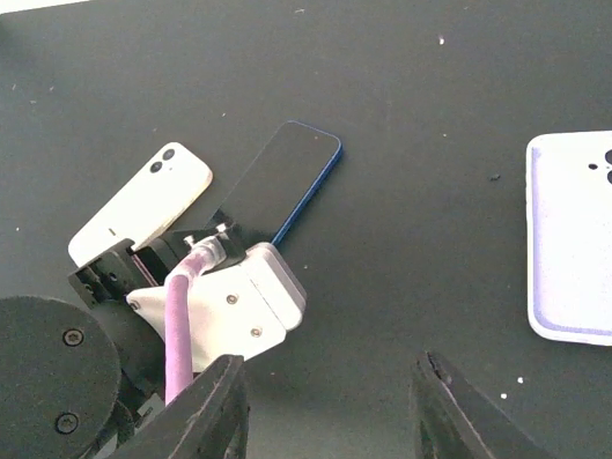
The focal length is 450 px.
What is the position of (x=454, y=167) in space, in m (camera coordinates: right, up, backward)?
(0.117, 0.049, -0.353)

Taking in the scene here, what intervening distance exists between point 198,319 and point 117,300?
0.198 feet

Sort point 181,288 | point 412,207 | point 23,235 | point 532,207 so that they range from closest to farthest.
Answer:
1. point 181,288
2. point 532,207
3. point 412,207
4. point 23,235

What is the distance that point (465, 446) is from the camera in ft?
0.208

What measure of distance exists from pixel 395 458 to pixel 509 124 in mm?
260

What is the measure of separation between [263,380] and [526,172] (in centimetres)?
24.1

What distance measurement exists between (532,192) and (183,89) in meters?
0.386

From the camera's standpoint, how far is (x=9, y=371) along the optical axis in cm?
14.0

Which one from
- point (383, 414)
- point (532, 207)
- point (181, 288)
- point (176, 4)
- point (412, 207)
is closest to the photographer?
point (181, 288)

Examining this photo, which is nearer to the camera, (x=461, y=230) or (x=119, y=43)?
(x=461, y=230)

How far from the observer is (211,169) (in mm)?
442

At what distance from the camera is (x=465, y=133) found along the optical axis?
363 mm

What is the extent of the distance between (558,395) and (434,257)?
114 millimetres

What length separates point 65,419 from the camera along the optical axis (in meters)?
0.141

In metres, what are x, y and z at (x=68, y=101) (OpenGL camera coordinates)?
(-0.309, 0.167, -0.588)

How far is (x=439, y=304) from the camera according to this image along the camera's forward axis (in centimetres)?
30.8

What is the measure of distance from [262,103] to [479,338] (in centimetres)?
30.6

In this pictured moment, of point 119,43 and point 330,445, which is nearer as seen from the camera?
point 330,445

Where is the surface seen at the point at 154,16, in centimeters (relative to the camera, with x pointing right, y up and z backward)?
(-20.8, 29.3, -61.6)

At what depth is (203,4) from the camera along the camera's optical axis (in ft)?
1.928

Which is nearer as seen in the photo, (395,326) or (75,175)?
(395,326)

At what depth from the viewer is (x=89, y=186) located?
492 mm

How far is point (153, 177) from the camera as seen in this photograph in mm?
448
